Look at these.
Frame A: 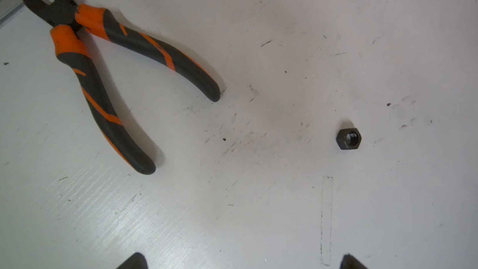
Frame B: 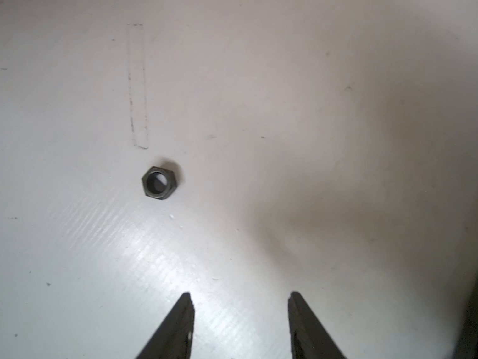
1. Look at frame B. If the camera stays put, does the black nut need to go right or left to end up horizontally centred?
Right
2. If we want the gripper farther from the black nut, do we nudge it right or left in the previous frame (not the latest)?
Left
